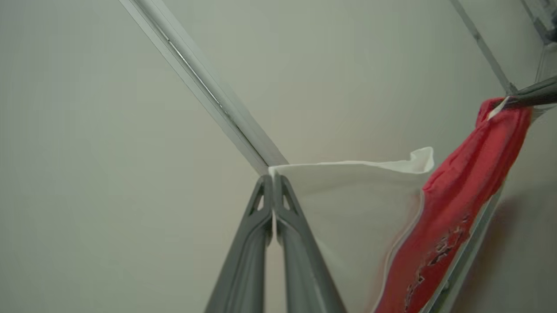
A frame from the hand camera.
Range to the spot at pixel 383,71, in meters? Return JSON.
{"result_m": 0.629}
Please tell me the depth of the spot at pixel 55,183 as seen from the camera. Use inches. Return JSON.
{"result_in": 12.4}
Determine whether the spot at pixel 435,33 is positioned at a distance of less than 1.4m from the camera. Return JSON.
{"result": true}
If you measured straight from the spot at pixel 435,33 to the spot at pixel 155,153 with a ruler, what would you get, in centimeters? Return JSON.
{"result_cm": 97.7}
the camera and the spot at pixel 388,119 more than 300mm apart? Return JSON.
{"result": true}
